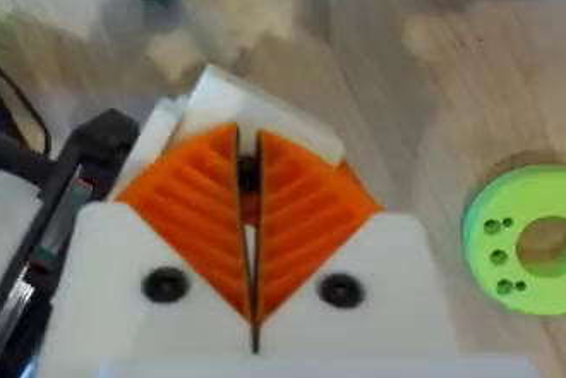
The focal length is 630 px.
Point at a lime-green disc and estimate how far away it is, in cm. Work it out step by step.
Location: (542, 286)
Opposite edges: (547, 165), (547, 313)
Size in the image = 313 - 165 = 148 px
Physical size ≈ 8.8 cm
Depth = focal length * physical size / size in the image = 630 * 8.8 / 148 = 37.5 cm
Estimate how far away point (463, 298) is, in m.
0.39
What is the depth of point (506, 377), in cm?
9.6
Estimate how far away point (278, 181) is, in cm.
15.6
